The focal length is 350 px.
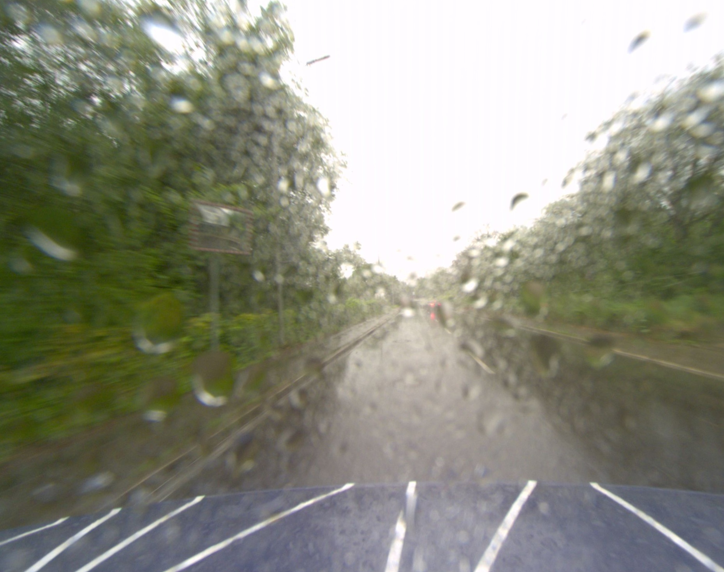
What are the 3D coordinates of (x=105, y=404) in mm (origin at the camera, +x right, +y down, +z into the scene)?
(-3172, 1508, 4938)

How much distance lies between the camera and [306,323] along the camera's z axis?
13.3 metres

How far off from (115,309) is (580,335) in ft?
44.0

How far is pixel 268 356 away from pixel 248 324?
4.62 feet

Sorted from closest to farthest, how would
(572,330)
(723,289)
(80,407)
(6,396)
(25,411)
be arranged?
(6,396), (80,407), (25,411), (723,289), (572,330)

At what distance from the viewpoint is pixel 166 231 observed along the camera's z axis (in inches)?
365

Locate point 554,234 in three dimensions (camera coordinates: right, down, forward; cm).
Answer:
(1277, -337, 2190)

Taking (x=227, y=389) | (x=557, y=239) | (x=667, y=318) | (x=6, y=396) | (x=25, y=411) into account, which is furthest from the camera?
(x=557, y=239)

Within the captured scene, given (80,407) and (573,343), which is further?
(573,343)

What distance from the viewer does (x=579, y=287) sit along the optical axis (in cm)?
2087

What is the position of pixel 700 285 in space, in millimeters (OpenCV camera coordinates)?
(11586, -49, 10545)

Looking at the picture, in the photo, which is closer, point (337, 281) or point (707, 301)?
point (707, 301)

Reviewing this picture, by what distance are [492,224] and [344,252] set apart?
32.2 m

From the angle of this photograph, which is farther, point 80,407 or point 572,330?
point 572,330

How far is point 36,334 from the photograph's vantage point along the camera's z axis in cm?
535

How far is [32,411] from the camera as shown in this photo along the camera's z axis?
176 inches

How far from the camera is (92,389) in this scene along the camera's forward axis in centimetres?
514

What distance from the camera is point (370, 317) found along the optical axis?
3024 centimetres

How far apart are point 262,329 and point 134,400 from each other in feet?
15.4

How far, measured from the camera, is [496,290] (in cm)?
4160

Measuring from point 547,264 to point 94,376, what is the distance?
70.6 feet

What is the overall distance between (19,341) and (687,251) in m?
17.7

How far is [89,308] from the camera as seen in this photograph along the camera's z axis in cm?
577
